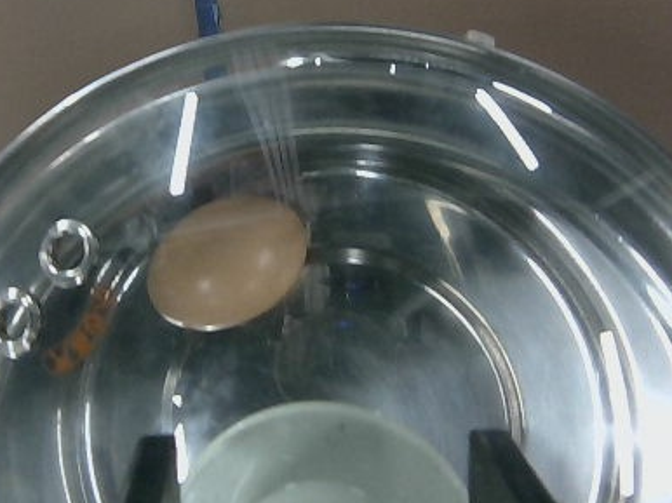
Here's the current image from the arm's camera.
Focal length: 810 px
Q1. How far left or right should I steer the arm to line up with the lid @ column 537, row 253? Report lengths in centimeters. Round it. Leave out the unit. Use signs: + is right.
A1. 8

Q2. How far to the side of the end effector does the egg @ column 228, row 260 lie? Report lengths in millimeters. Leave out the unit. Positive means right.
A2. -23

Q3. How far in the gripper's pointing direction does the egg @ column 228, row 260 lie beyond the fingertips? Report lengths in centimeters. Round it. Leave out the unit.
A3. 12

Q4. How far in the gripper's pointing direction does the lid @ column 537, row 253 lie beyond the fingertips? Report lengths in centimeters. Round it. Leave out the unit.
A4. 10

